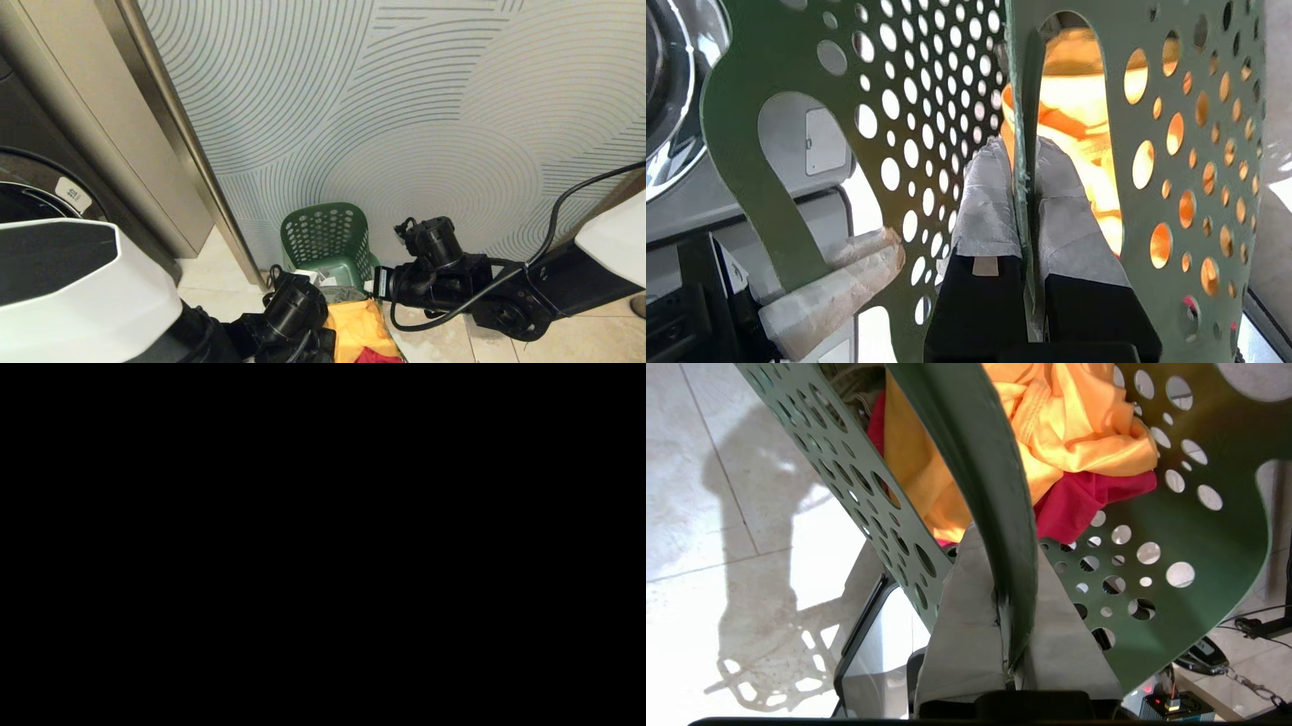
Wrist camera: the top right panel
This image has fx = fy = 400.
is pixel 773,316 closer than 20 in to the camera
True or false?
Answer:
True
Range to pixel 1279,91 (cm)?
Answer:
Approximately 50.3 cm
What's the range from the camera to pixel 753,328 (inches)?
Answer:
Approximately 6.9 in
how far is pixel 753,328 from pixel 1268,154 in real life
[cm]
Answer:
Approximately 62.4 cm
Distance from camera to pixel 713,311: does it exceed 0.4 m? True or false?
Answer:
False
